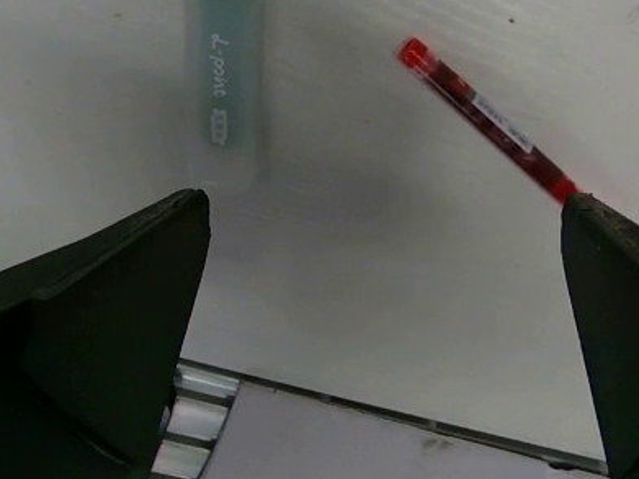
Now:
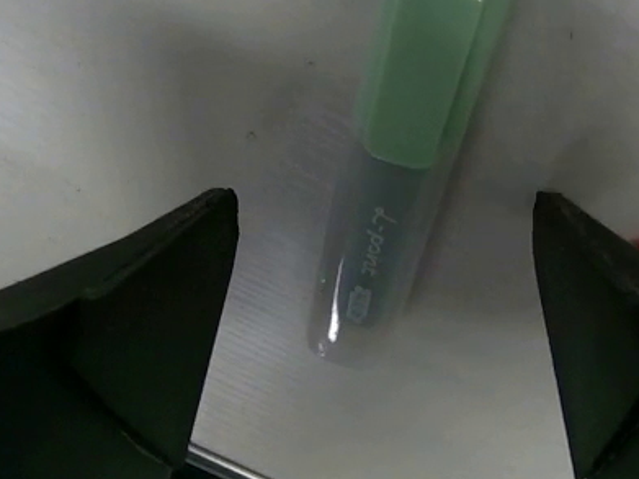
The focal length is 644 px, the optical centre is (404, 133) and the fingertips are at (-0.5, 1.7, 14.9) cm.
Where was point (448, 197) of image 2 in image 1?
[268, 32]
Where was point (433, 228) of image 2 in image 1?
[264, 60]
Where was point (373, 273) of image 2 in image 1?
[223, 94]
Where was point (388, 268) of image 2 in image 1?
[234, 86]
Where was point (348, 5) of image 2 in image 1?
out of view
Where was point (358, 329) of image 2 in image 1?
[224, 150]
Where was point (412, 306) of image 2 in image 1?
[266, 123]
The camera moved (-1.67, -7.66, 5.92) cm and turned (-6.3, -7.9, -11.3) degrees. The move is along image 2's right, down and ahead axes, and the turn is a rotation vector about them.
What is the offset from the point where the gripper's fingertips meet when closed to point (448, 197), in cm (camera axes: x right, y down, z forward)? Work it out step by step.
In image 1: (268, 32)
Lens distortion: small
Without the rotation = (268, 32) rotated by (6.3, 7.9, 11.3) degrees = (385, -56)
Parallax in y = -56 − 197 = -253 px
Pixels from centre = -56 − 133 = -189 px
Depth = (focal length × move down − pixels from centre × move ahead) / parallax = (644 × (-7.66) − (-189) × 5.92) / (-253) = (-4933.04 − (-1118.88)) / (-253) = -3814.16 / (-253) = 15.1 cm
Right of the camera = (x − centre x) × depth / focal length = (448 − 404) × 15.1 / 644 = 1.0 cm
Down from the camera = (y − centre y) × depth / focal length = (197 − 133) × 15.1 / 644 = 1.5 cm
From the fingertips = (right, down, depth) − fingertips = (1.0, 1.5, 15.1) − (-0.5, 1.7, 14.9) = (1.5, -0.2, 0.2) cm
Would the fingertips close on that exact spot? yes
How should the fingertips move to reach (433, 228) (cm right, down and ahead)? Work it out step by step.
In image 1: (264, 60)
Lens distortion: small
Without the rotation = (264, 60) rotated by (6.3, 7.9, 11.3) degrees = (376, -28)
Parallax in y = -28 − 228 = -256 px
Pixels from centre = -28 − 133 = -161 px
Depth = (focal length × move down − pixels from centre × move ahead) / parallax = (644 × (-7.66) − (-161) × 5.92) / (-256) = (-4933.04 − (-953.12)) / (-256) = -3979.92 / (-256) = 15.5 cm
Right of the camera = (x − centre x) × depth / focal length = (433 − 404) × 15.5 / 644 = 0.7 cm
Down from the camera = (y − centre y) × depth / focal length = (228 − 133) × 15.5 / 644 = 2.3 cm
From the fingertips = (right, down, depth) − fingertips = (0.7, 2.3, 15.5) − (-0.5, 1.7, 14.9) = (1.2, 0.6, 0.6) cm
Would the fingertips close on that exact spot? yes
